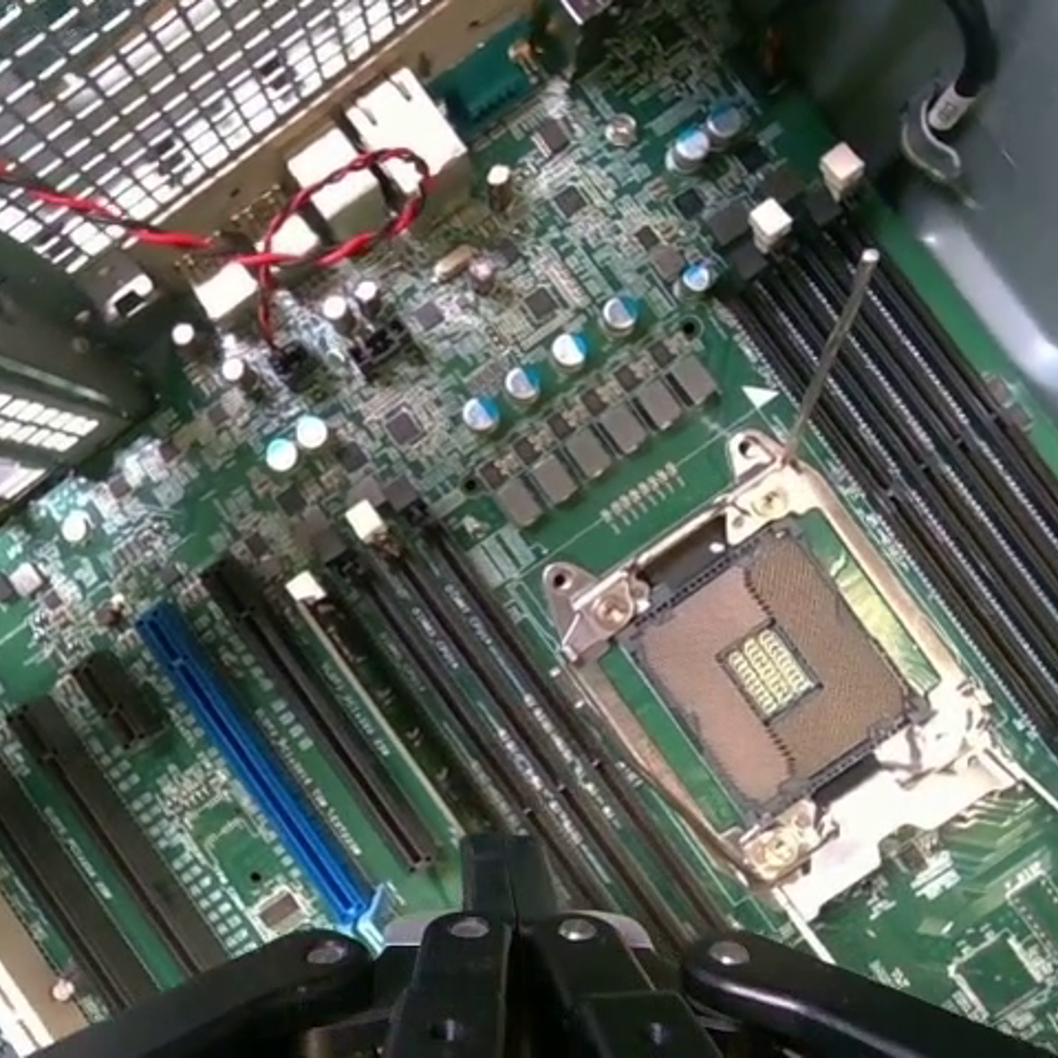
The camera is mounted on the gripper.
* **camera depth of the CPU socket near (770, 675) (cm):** 21.3
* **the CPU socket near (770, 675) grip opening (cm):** 7.8
